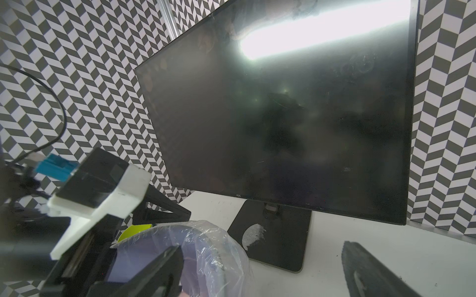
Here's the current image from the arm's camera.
1. Align with the black monitor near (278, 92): left or right?
right
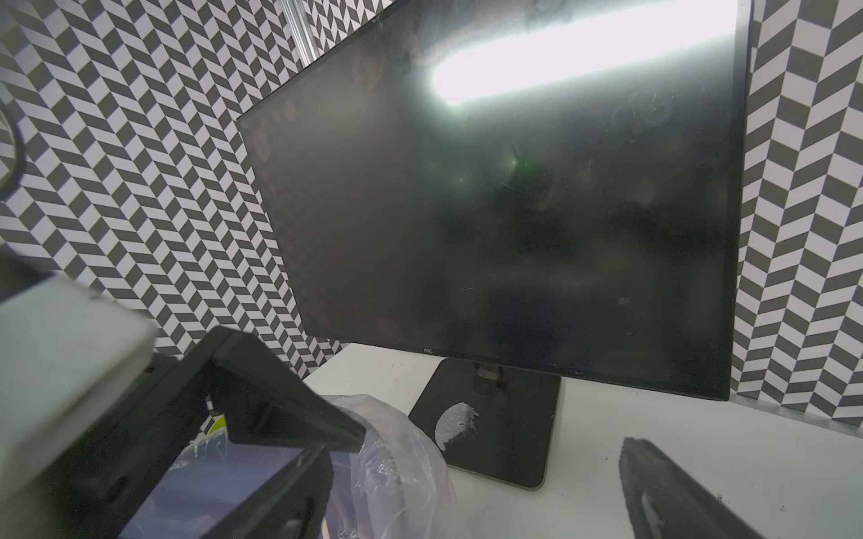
2. Align with the black monitor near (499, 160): left or right?
right
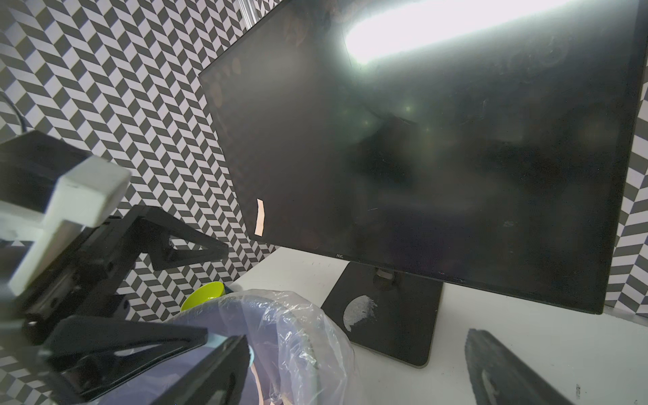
3. Align with the black monitor: left or right?
right
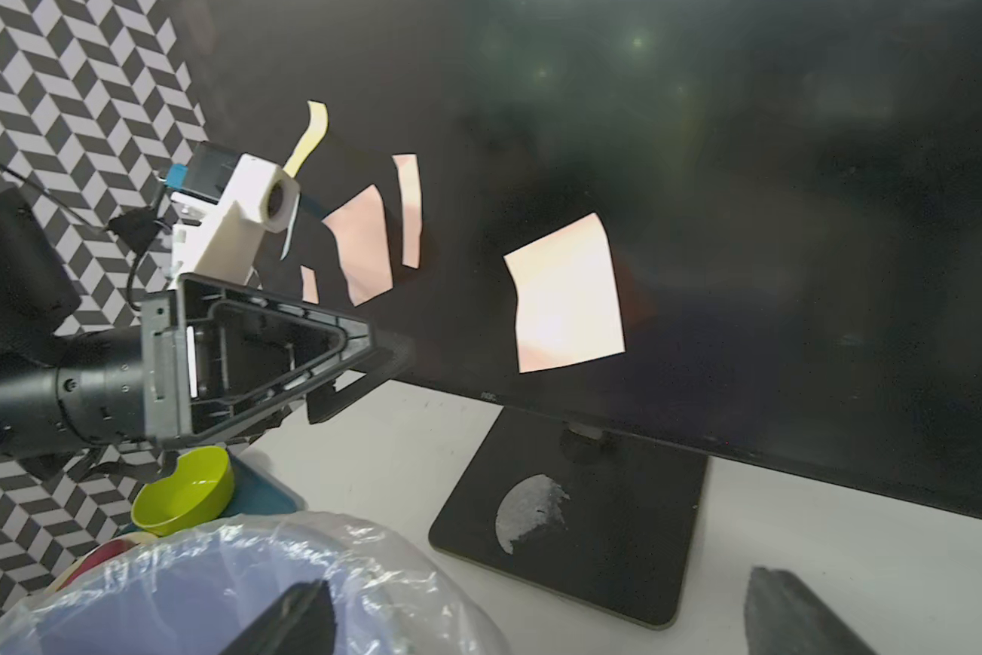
4. Align with the black monitor: left or right?
right
